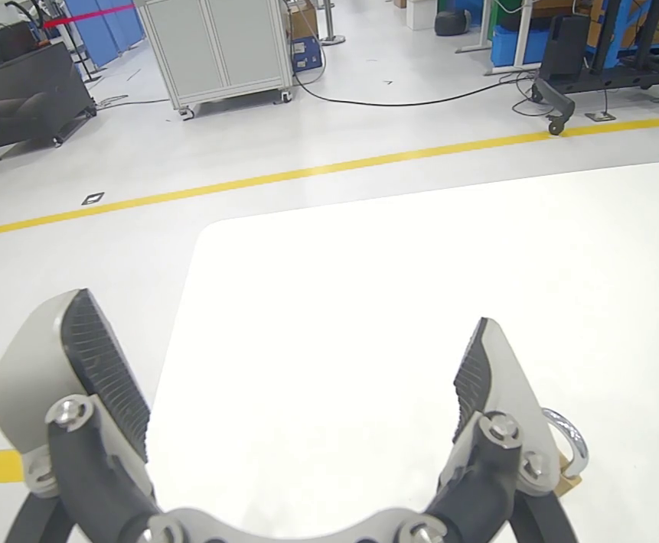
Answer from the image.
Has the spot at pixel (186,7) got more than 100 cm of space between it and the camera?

yes

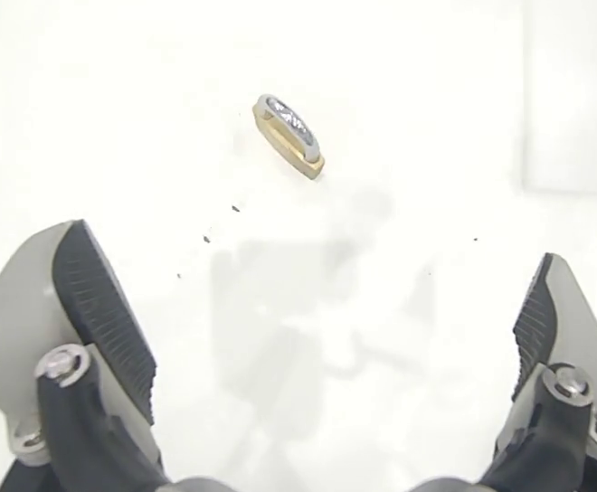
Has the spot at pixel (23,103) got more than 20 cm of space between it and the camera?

yes

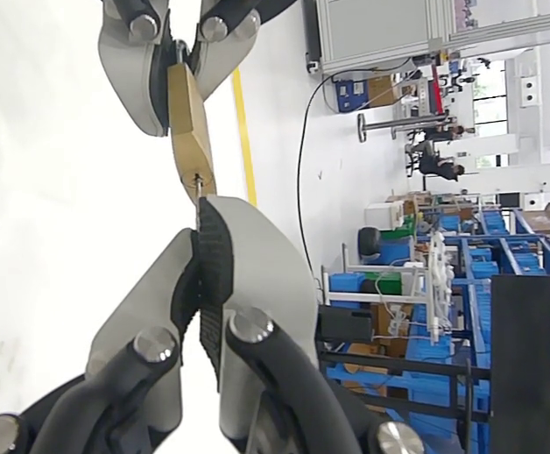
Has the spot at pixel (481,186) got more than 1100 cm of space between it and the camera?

no

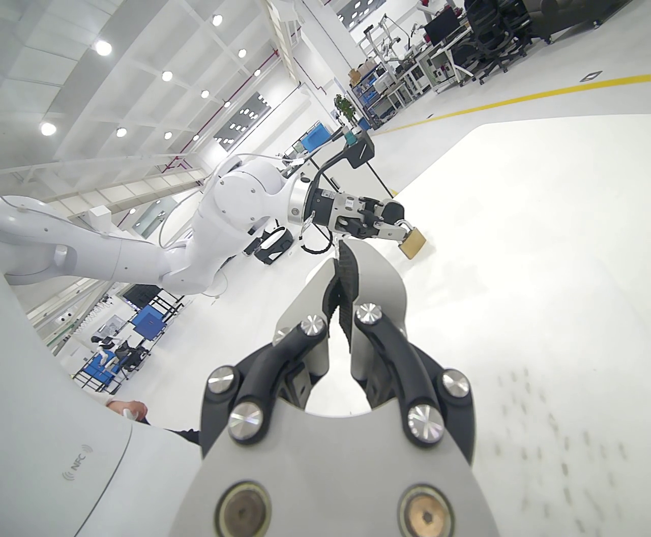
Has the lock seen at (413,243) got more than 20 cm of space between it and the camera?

yes

